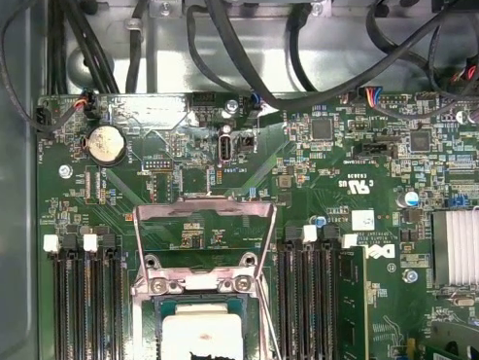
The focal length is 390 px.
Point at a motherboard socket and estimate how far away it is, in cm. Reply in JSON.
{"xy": [149, 324], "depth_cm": 21.5}
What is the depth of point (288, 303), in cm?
21.8
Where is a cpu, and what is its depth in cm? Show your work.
Position in the image: (194, 340)
Opposite edges: (160, 349), (242, 345)
Size in the image = √((242 - 160)² + (349 - 345)²) = 82 px
Physical size ≈ 4.5 cm
Depth = focal length · physical size / size in the image = 390 · 4.5 / 82 = 21.4 cm
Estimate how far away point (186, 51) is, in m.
0.236
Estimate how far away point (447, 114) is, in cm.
22.5
